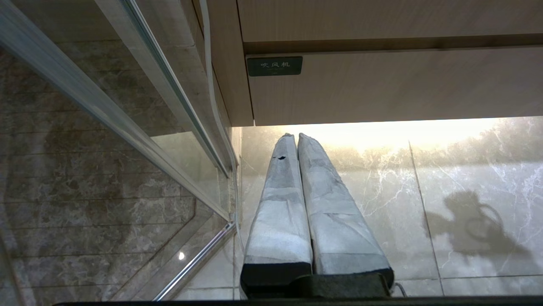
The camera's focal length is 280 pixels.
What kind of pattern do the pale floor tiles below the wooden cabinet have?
Marble-like veining

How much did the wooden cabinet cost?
Can't tell from the photo

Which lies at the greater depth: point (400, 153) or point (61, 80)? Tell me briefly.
Point (400, 153) is more distant.

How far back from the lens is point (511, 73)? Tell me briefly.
Close to 22 in.

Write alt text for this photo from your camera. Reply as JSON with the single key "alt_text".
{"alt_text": "Two white-wrapped gripper fingers point toward a light wooden cabinet with a small green label, beside a glass panel and tiled floor."}

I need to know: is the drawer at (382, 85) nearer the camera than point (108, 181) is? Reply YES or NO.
YES.

